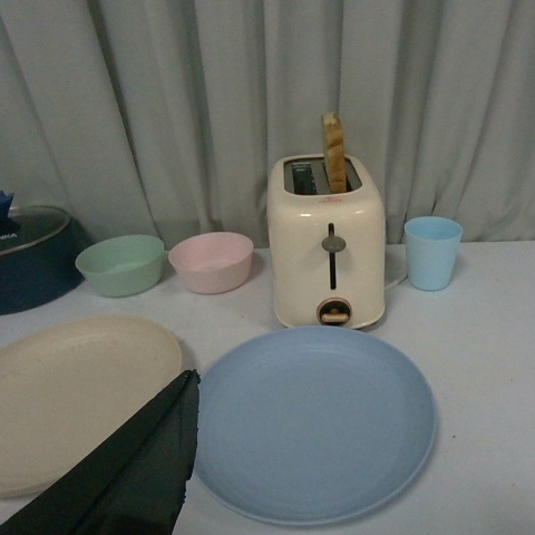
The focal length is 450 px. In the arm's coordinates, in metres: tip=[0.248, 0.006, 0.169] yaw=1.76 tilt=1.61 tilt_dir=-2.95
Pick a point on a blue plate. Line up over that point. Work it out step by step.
Blue plate: at (312, 422)
Spot straight below the gripper: below the image
Gap right in the image ≈ -0.029 m
Gap up in the image ≈ 0.226 m
Image right, in the arm's axes = (cos(yaw), sin(yaw)) = (cos(1.76), sin(1.76)) = (-0.188, 0.982)
Image up, in the arm's axes = (-sin(yaw), cos(yaw)) = (-0.982, -0.188)
Move = gap right × image right + gap up × image up = -0.029 × (-0.188, 0.982) + 0.226 × (-0.982, -0.188) = (-0.216, -0.071) m
New position = tip + move = (0.248, 0.006) + (-0.216, -0.071) = (0.032, -0.065) m
Length of the move = √((-0.216)² + (-0.071)²) = 0.227 m
Lined up before moving (within 0.02 m)? 0.227 ≥ 0.02, so no
